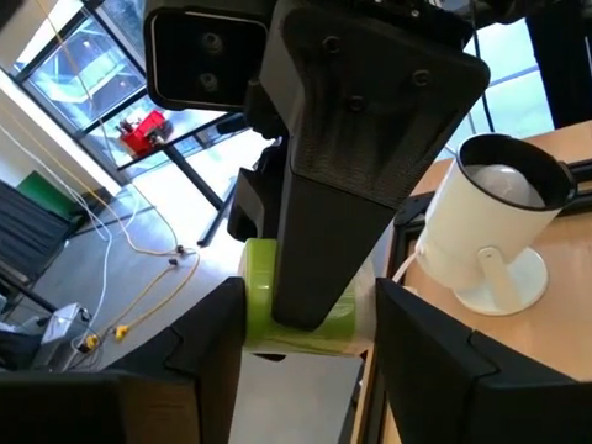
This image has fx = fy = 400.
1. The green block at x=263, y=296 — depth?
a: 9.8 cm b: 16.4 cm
a
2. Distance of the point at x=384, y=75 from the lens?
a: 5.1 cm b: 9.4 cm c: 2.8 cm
b
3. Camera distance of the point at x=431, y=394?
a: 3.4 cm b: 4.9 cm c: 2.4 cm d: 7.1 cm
d
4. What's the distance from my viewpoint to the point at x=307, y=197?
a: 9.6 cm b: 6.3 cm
a
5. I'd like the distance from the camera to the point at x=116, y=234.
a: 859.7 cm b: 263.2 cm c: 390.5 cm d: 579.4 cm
c
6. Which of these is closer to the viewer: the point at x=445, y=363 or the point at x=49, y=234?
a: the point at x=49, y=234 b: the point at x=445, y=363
b
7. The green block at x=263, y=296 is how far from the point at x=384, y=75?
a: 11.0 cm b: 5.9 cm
b
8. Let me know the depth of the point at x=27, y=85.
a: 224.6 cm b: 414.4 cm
b
